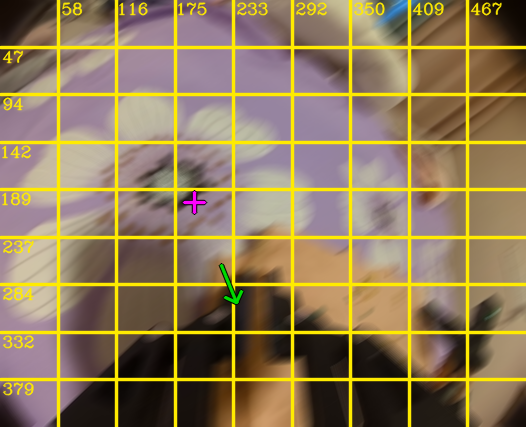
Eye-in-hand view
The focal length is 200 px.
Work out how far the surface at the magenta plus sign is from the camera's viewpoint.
138 millimetres
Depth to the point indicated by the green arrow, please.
89 millimetres
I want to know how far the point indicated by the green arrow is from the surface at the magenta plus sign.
80 millimetres
